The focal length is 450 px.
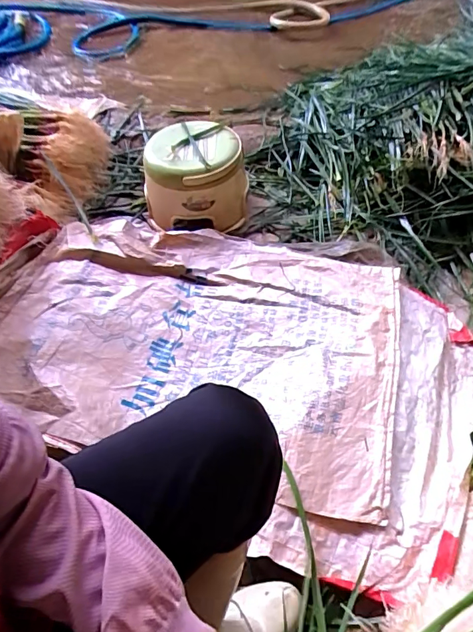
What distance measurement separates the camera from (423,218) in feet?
3.661

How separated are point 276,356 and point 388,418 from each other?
0.237 m

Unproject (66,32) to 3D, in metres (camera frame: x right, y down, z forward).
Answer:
(-0.845, -1.411, 2.221)

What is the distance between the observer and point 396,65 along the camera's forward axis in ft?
4.535

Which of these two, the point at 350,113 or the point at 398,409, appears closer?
the point at 398,409

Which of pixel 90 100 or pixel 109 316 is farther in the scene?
pixel 90 100

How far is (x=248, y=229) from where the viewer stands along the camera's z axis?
1.191 metres

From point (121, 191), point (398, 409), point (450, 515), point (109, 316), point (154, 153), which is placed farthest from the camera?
point (121, 191)

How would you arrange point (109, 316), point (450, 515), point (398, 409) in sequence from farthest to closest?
point (109, 316), point (398, 409), point (450, 515)

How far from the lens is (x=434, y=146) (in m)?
1.130

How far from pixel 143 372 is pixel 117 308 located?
0.165 metres

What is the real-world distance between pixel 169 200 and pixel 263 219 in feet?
0.857

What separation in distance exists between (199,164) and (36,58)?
56.34 inches

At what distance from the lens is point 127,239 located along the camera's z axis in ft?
3.430

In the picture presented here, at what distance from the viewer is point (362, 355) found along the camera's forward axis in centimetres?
82.8

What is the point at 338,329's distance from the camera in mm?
888

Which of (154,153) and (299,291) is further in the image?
(154,153)

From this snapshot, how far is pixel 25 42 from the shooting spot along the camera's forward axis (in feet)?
6.776

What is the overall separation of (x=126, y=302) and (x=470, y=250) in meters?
0.834

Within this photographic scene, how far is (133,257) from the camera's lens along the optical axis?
40.87 inches

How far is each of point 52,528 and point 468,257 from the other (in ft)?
3.515

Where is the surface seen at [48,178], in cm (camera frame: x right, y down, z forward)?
(-51.0, -37.3, 121.3)

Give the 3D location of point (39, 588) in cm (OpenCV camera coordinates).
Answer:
(-14.9, 20.5, 33.7)
